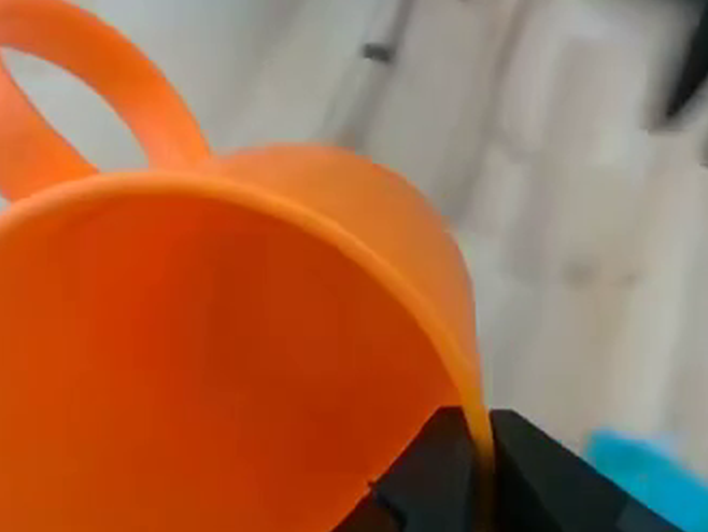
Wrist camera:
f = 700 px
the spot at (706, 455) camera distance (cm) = 43
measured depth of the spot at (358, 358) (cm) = 15
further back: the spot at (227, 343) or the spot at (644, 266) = spot at (644, 266)
